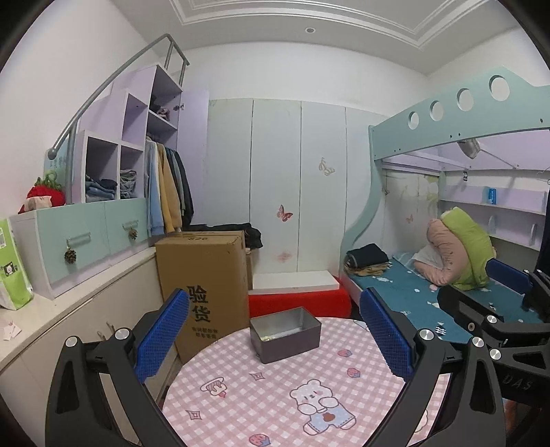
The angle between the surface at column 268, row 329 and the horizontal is 90°.
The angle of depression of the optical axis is 8°.
